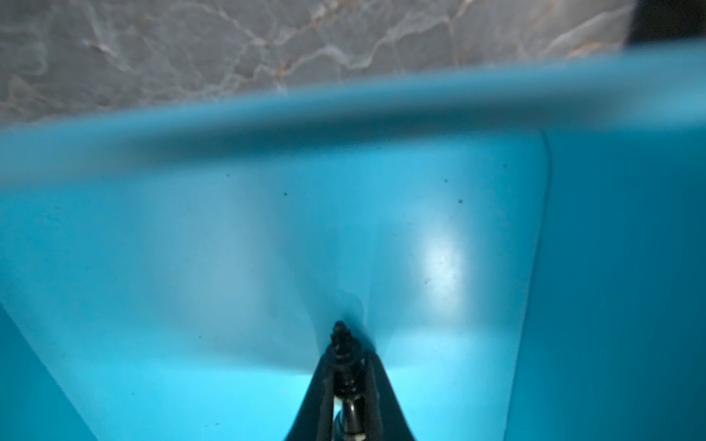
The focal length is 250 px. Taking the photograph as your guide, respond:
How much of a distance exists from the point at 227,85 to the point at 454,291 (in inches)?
3.48

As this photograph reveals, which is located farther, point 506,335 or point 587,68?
point 506,335

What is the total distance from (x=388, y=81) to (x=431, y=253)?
0.048 metres

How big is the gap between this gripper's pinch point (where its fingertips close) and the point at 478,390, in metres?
0.053

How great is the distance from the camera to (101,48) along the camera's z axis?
6.2 centimetres

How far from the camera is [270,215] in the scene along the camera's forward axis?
0.242 ft

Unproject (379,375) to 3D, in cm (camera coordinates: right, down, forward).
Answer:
(0.9, 4.5, 7.9)

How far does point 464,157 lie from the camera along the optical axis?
67 mm

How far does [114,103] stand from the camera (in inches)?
2.62

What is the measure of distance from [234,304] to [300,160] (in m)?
0.053

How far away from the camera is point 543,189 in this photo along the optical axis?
0.069 meters

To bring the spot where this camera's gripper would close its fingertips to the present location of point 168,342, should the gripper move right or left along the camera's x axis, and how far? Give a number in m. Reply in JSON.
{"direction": "left", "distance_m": 0.067}

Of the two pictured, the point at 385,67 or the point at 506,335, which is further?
the point at 506,335

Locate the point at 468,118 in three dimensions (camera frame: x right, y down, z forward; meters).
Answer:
(0.031, -0.026, 0.064)

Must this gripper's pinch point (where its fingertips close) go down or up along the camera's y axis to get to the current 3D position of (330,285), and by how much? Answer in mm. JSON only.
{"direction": "up", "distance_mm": 32}

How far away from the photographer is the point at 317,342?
91 millimetres

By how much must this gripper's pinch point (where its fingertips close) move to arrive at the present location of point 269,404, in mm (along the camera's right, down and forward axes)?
(-33, 19, 9)

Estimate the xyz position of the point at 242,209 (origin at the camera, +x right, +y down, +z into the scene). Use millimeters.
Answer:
(-32, -4, 73)

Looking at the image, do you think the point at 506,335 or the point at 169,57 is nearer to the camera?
the point at 169,57

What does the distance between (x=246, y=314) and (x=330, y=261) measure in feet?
0.119

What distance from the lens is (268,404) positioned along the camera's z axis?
103mm

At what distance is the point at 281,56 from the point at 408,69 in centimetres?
3.2

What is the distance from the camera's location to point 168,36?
2.40 inches

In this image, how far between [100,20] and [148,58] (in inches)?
0.48

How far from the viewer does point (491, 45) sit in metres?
0.060
